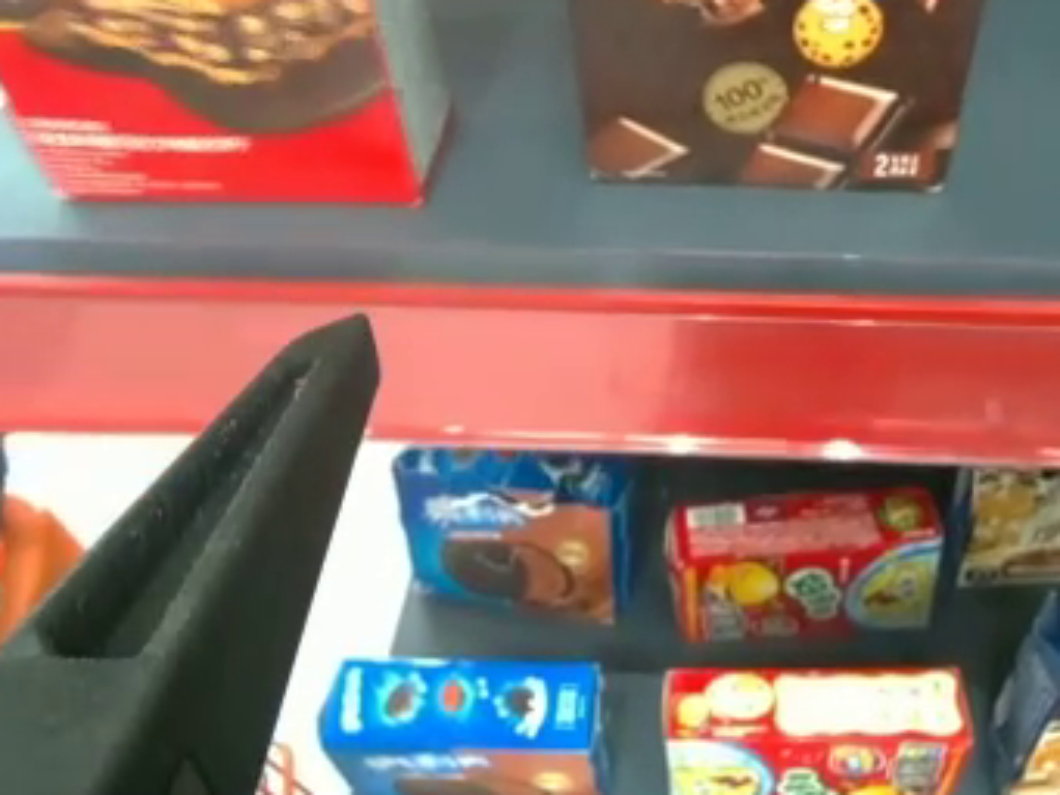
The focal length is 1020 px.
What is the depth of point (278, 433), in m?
0.10
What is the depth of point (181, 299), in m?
0.24
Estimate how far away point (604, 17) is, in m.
0.22
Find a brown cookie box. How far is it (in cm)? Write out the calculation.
Pixel: (682, 13)
Endpoints: (573, 18), (980, 18)
Size in pixels = 980 - 573 = 407 px
Physical size: about 8.8 cm
Depth = focal length * physical size / size in pixels = 1020 * 8.8 / 407 = 22.1 cm
